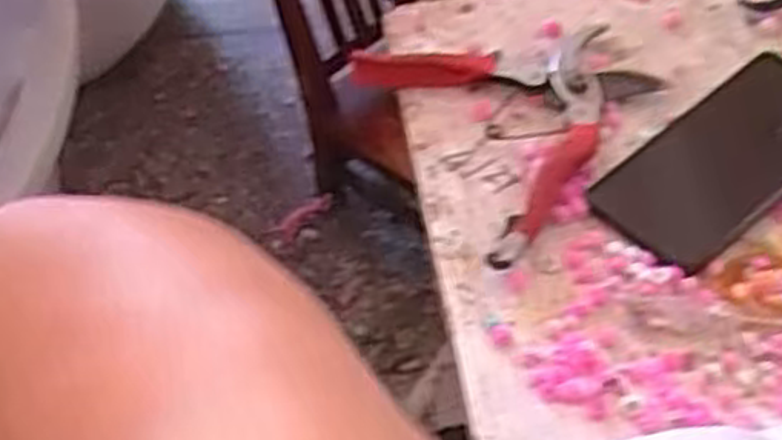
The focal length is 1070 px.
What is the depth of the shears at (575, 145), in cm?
63.5
